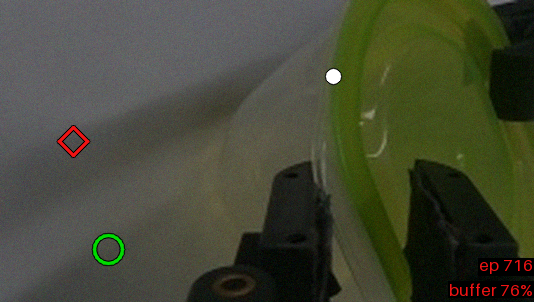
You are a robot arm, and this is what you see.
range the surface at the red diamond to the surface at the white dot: 90 mm.
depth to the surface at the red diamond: 158 mm.
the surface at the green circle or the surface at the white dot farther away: The surface at the green circle.
